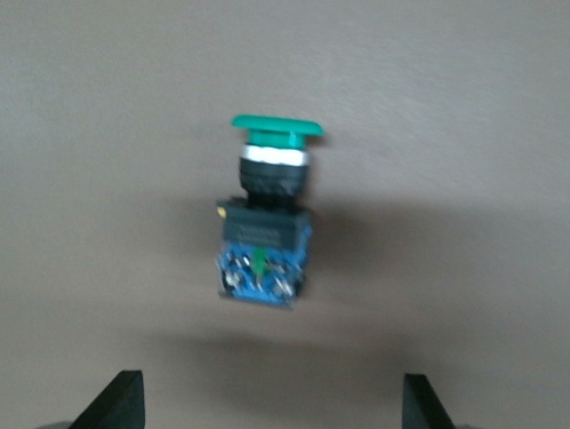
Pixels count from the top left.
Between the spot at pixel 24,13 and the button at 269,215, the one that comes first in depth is the button at 269,215.
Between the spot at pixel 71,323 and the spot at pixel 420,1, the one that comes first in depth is the spot at pixel 420,1.
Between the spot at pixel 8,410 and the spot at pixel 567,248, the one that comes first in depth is the spot at pixel 567,248.
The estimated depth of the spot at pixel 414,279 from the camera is 20 centimeters.
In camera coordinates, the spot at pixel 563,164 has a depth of 18 centimeters.
